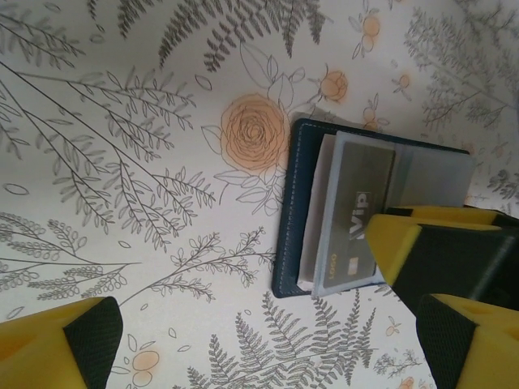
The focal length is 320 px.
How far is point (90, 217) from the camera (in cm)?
13.7
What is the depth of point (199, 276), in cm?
16.5
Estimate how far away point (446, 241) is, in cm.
14.1
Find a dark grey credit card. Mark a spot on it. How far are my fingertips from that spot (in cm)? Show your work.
Where the fingertips would meet: pixel (268, 310), depth ≈ 9.4 cm
Dark grey credit card: pixel (366, 165), depth ≈ 18.7 cm
Forward = object depth − fingertip depth = 18.7 − 9.4 = 9.3 cm
Right of the fingertips ≈ 6.0 cm
Down from the fingertips ≈ -5.2 cm
Distance = √(forward² + right² + down²) = √(9.3² + 6.0² + (-5.2)²) = 12.2 cm
